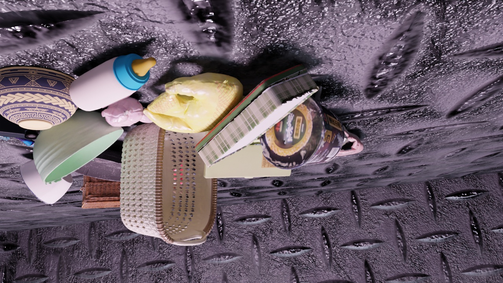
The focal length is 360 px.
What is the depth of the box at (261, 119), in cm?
56.7
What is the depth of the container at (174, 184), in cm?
70.7
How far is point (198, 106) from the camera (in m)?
0.529
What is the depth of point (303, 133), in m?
0.596
